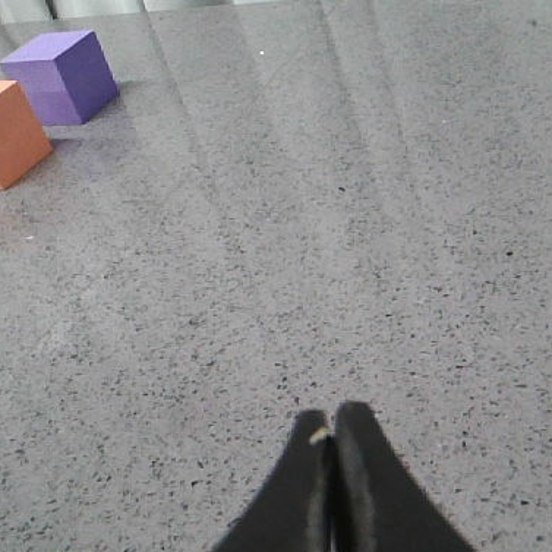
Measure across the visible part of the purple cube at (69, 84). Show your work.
Physical size ~ 8.6 cm
Edge pixels: (38, 37), (91, 116)
Size in the image = sqrt((91 - 38)**2 + (116 - 37)**2) = 95 px
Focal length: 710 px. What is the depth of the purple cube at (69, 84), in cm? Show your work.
Distance = focal length * physical size / size in the image = 710 * 8.6 / 95 = 64.3 cm
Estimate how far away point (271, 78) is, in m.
0.619
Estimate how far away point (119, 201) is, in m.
0.504
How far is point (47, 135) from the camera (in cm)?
63.5
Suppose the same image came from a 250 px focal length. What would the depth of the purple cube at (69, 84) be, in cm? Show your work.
Distance = focal length * physical size / size in the image = 250 * 8.6 / 95 = 22.6 cm
